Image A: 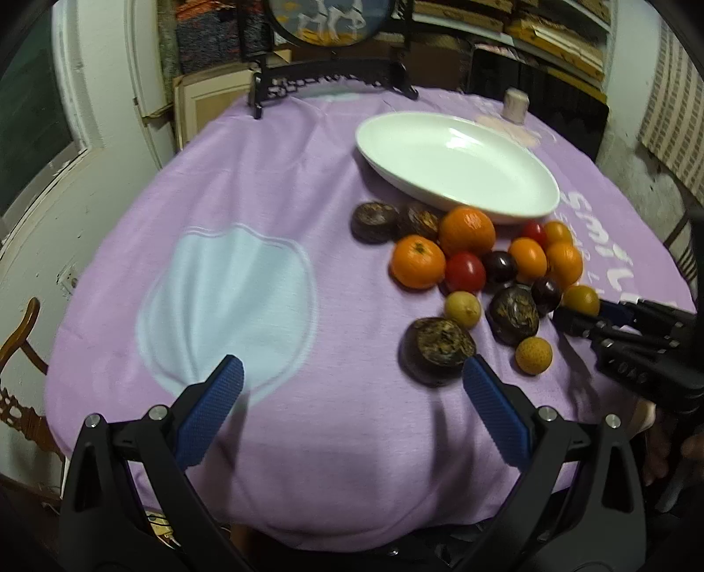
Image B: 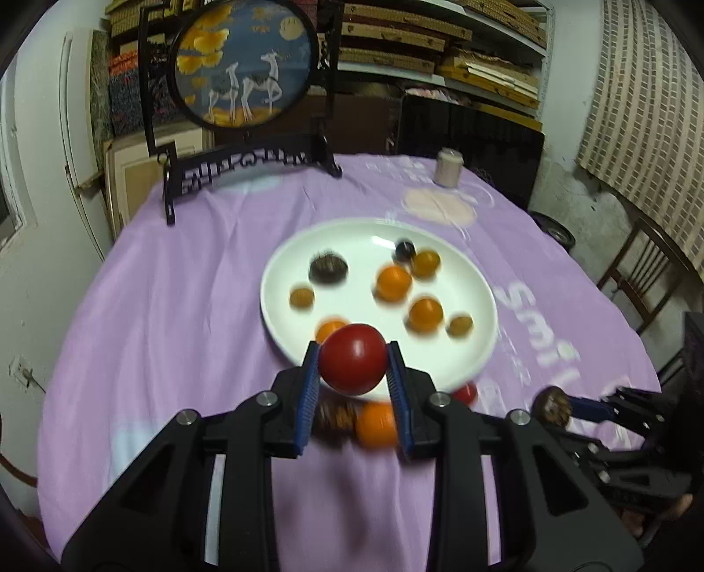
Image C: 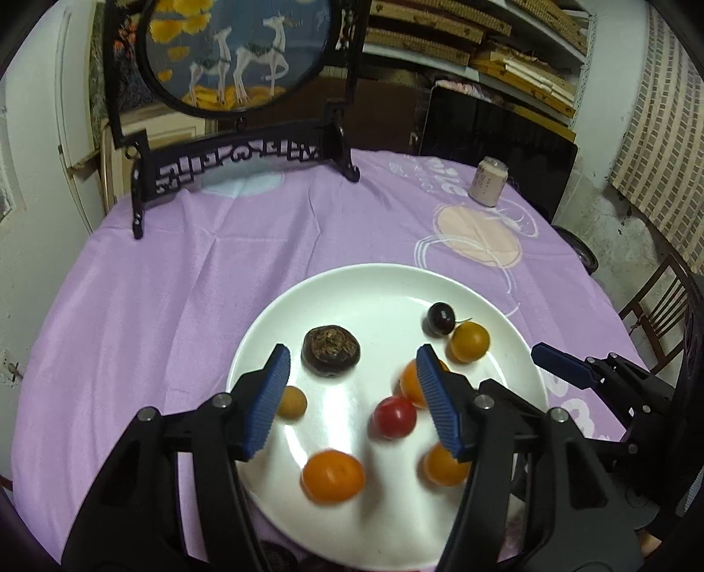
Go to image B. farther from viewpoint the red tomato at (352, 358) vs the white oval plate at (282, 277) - The white oval plate
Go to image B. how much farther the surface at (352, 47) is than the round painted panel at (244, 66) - 55.3 centimetres
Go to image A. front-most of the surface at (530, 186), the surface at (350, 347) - The surface at (350, 347)
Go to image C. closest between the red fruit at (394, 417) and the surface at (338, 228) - The red fruit at (394, 417)
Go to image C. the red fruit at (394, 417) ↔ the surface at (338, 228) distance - 24.9 centimetres
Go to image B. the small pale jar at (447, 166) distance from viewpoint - 57.5 centimetres
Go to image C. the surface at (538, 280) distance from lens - 33.5 centimetres
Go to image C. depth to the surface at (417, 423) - 18.3 centimetres
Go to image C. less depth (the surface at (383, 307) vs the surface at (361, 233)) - The surface at (383, 307)
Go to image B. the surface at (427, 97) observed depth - 101.9 centimetres
